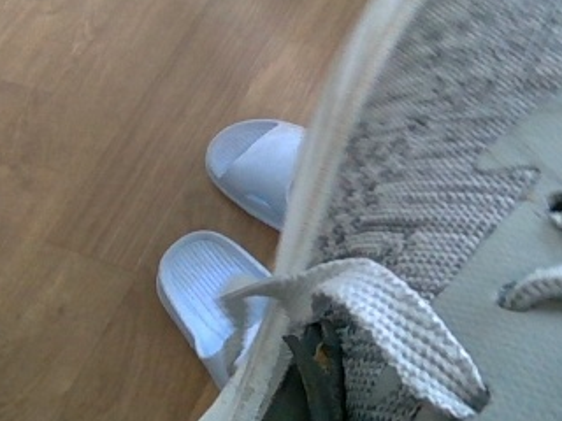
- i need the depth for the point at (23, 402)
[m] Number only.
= 0.615
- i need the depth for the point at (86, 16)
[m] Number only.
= 0.850
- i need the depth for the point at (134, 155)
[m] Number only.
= 0.729
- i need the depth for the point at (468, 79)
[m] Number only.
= 0.109
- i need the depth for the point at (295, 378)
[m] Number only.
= 0.080
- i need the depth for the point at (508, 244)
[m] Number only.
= 0.085
